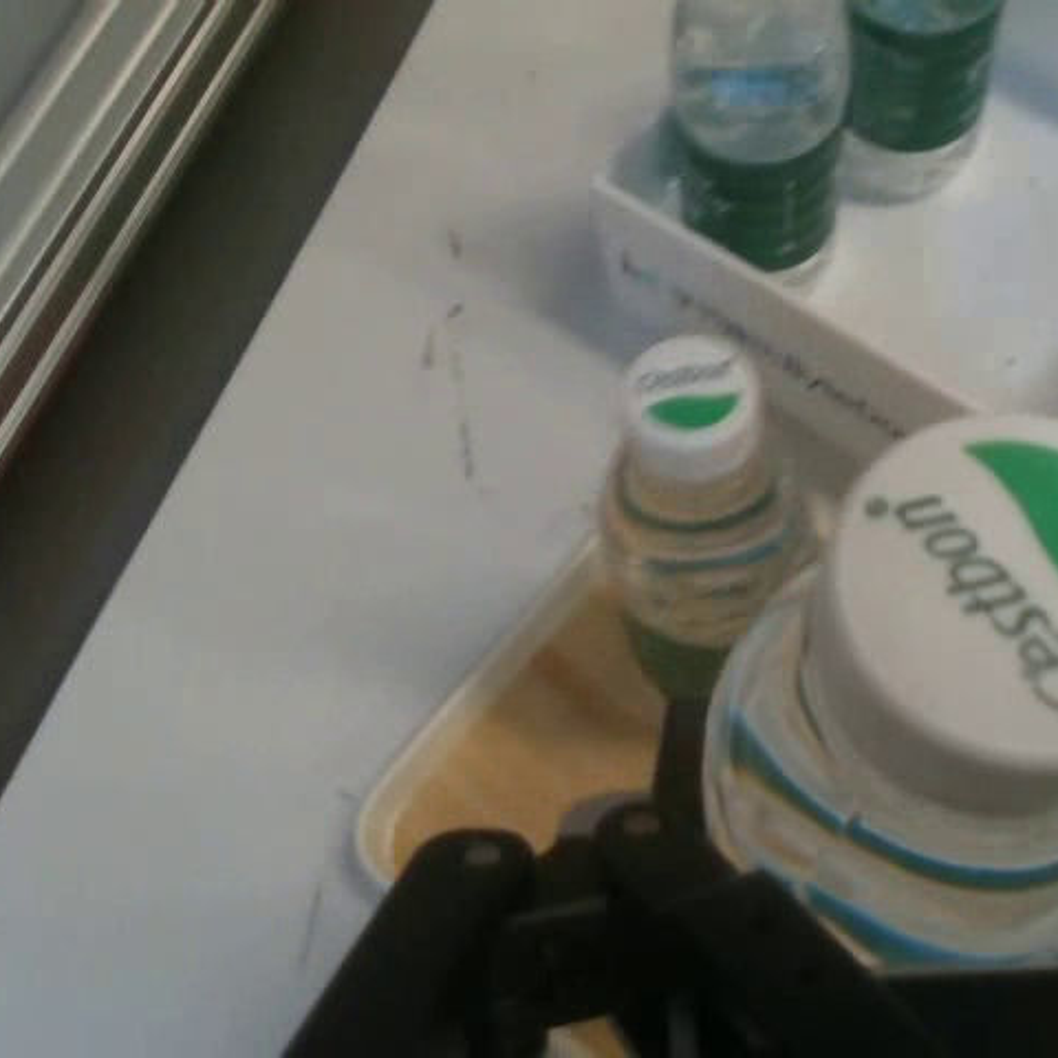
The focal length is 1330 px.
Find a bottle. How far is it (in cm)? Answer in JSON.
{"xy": [757, 65], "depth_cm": 42.4}
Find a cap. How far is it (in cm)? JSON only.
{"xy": [693, 397], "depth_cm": 31.0}
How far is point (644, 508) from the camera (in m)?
0.336
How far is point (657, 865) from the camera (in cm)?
12.4
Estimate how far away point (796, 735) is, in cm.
13.4
